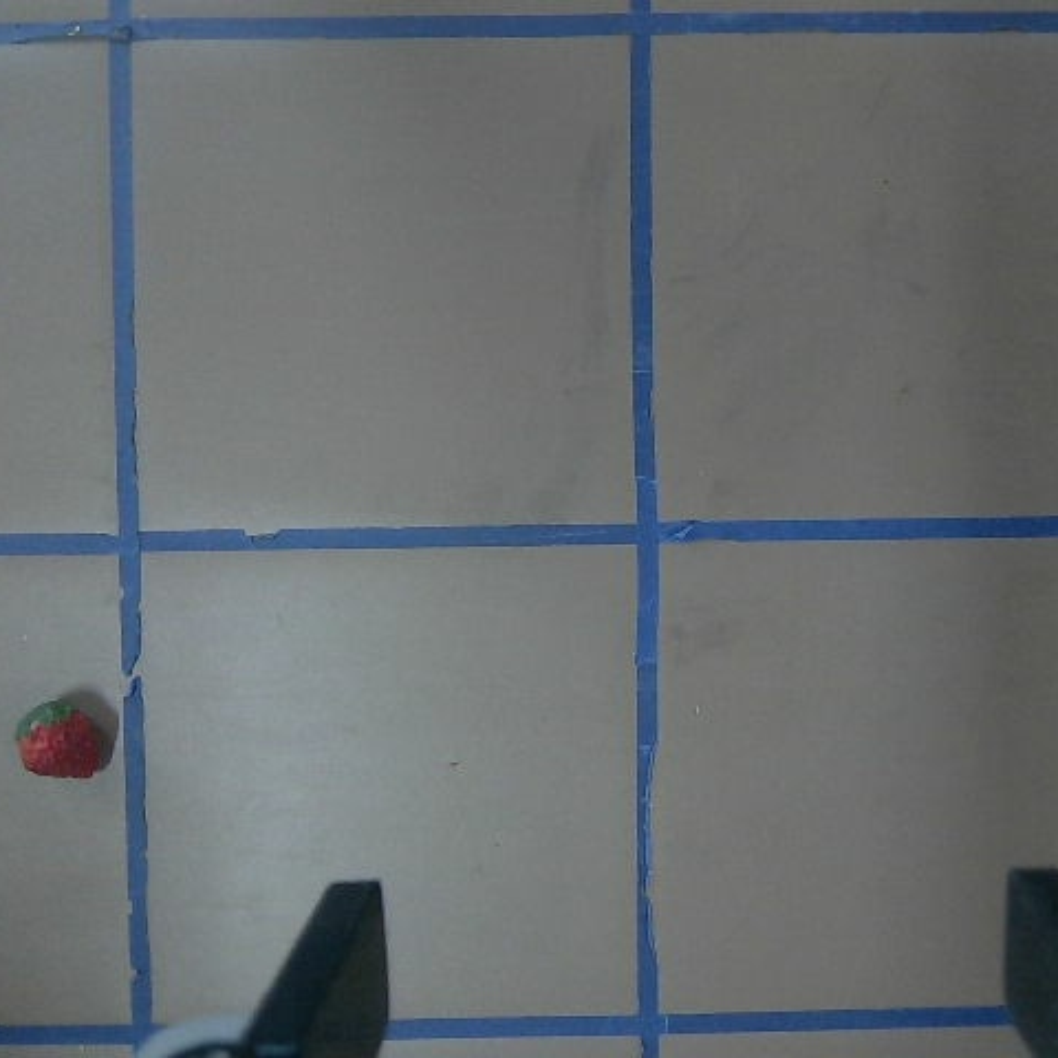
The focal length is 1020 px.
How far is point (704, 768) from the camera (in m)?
0.49
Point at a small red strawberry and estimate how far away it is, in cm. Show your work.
Location: (58, 739)
Endpoints: (59, 702), (59, 776)
Span in the image = 776 - 702 = 74 px
Physical span ≈ 3.4 cm
Depth = focal length * physical span / span in the image = 1020 * 3.4 / 74 = 46.9 cm
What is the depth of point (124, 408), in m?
0.48
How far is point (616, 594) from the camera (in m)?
0.49
